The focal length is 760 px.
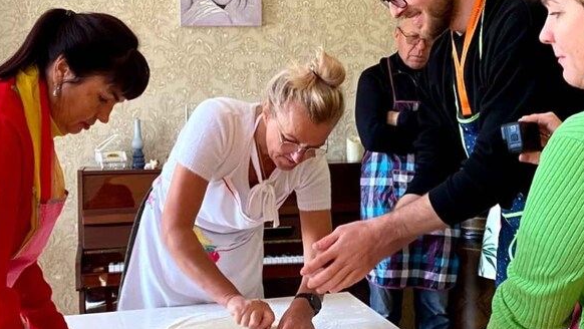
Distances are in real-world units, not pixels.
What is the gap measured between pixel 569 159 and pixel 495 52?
2.48 feet

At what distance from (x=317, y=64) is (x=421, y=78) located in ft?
3.53

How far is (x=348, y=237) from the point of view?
5.73 feet

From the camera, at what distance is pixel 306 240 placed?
7.35 feet

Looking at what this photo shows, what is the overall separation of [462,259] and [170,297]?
69.0 inches

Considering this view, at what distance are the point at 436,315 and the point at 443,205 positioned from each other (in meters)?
1.78

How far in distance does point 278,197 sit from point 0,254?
3.43ft

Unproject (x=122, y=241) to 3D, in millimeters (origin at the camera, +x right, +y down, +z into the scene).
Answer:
(-754, 342, 3408)

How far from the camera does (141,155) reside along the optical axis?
3.60 m

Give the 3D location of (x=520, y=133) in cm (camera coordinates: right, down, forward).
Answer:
(47, -6, 157)

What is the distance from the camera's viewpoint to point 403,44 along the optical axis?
3.27m

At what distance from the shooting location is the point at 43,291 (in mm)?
1690

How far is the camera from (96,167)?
3.65 metres

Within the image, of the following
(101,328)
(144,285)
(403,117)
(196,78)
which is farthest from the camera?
(196,78)

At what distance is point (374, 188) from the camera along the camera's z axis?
3.26 m

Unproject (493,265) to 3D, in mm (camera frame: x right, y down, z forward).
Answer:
(842, 422, 3217)

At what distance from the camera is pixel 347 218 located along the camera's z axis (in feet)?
12.0

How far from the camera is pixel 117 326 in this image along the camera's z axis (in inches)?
73.7

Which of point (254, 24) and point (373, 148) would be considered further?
point (254, 24)

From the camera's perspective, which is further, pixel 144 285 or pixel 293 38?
pixel 293 38

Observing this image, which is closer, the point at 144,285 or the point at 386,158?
the point at 144,285

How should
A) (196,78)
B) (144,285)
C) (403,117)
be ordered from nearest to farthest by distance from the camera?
(144,285)
(403,117)
(196,78)

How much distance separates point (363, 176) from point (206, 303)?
4.54ft
